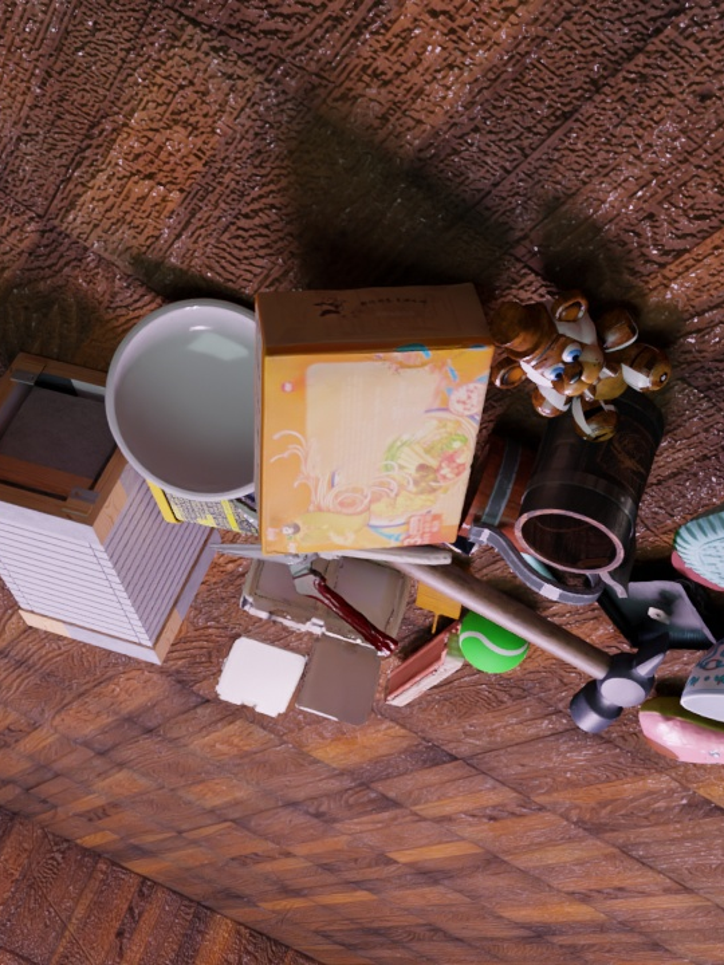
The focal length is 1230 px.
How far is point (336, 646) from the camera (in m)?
1.03
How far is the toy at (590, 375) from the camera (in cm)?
76.4
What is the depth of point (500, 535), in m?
0.86
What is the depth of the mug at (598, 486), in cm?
84.4
